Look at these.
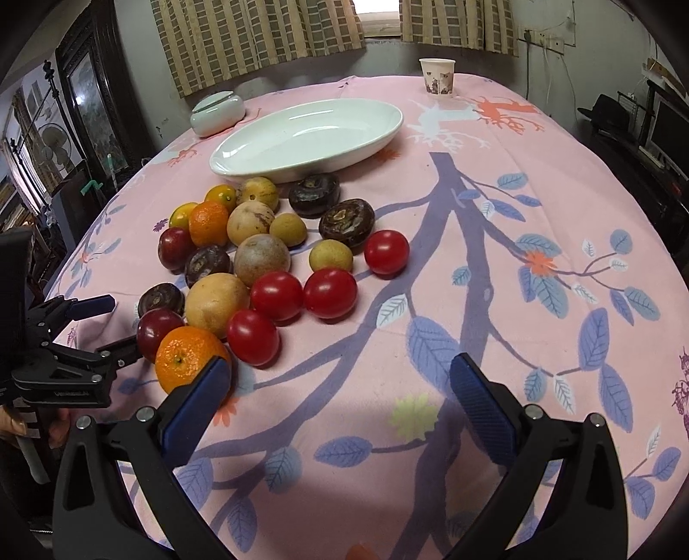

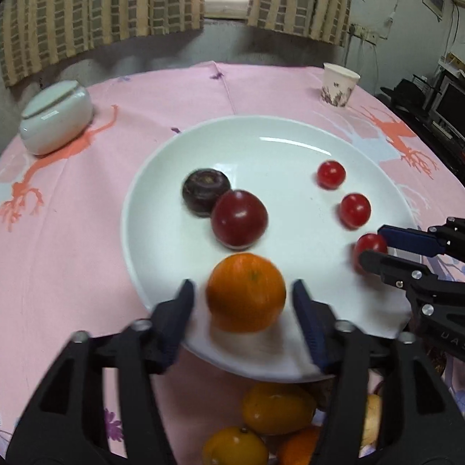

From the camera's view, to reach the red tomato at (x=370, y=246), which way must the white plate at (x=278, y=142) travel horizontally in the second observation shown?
Right.
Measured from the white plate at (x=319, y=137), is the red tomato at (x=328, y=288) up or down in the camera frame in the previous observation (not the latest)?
Down.
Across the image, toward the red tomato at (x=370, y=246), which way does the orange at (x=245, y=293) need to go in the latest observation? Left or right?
Right.
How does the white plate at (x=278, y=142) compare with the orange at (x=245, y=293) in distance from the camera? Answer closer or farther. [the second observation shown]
Farther.
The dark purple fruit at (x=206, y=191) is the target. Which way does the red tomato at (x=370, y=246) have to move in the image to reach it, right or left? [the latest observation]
Left.
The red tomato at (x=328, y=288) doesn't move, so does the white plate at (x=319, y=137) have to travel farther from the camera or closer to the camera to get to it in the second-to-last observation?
Closer.
